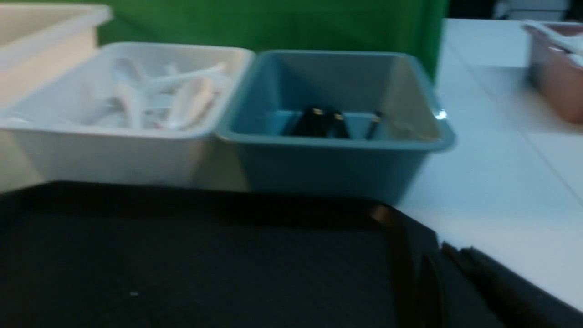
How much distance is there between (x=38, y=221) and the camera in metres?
0.416

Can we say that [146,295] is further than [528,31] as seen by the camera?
No

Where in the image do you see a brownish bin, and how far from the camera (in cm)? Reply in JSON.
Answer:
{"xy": [556, 69], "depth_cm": 64.3}

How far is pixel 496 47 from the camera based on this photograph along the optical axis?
917mm

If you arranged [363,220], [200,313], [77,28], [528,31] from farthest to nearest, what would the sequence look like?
[528,31] > [77,28] > [363,220] > [200,313]

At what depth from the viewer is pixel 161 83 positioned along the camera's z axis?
58.3 centimetres

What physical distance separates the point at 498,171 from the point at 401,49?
0.784 ft

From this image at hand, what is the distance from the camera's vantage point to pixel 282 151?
396mm

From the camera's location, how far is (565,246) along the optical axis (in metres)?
0.397

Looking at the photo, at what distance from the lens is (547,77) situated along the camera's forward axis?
67.7 centimetres

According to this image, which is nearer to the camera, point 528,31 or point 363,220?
point 363,220

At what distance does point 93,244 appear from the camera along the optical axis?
0.391m

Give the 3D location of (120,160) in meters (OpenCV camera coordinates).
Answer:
(-0.186, -0.012, 0.430)

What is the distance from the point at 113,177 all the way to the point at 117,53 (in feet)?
0.852

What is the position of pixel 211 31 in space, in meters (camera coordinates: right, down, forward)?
(-0.137, -0.216, 0.639)

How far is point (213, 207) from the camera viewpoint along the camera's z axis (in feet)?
1.427

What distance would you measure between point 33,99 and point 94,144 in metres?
0.118

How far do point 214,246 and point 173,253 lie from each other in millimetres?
37
